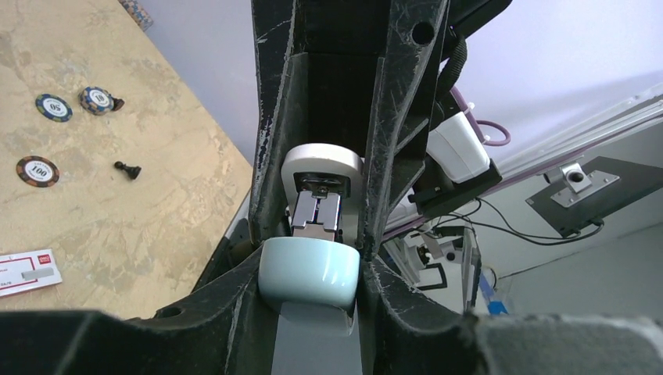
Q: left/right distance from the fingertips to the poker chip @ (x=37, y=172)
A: Around 33.9 centimetres to the left.
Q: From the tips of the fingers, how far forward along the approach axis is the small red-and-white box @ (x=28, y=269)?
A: 8.3 centimetres along the approach axis.
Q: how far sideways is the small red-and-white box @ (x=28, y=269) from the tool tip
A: It's 30.0 centimetres to the left.
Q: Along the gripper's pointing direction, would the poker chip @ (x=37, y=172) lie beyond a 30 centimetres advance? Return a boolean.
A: false
